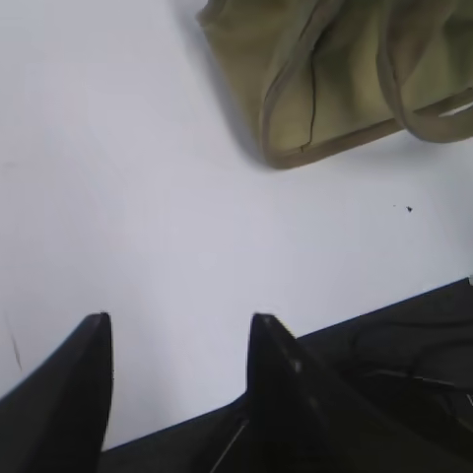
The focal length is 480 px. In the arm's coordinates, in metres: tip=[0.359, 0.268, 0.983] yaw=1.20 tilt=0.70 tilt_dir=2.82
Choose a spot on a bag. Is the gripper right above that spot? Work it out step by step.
Bag: at (329, 76)
Spot straight below the gripper: (187, 379)
Gap right in the image ≈ 0.095 m
Gap up in the image ≈ 0.189 m
Image right, in the arm's axes = (cos(yaw), sin(yaw)) = (cos(1.20), sin(1.20)) = (0.362, 0.932)
Image up, in the arm's axes = (-sin(yaw), cos(yaw)) = (-0.932, 0.362)
Move = gap right · image right + gap up · image up = 0.095 · (0.362, 0.932) + 0.189 · (-0.932, 0.362) = (-0.142, 0.157) m
Goal = tip + move = (0.359, 0.268) + (-0.142, 0.157) = (0.217, 0.425) m
Distance to move = √((-0.142)² + 0.157²) = 0.212 m
Lined up (within 0.02 m)? 0.212 ≥ 0.02, so no
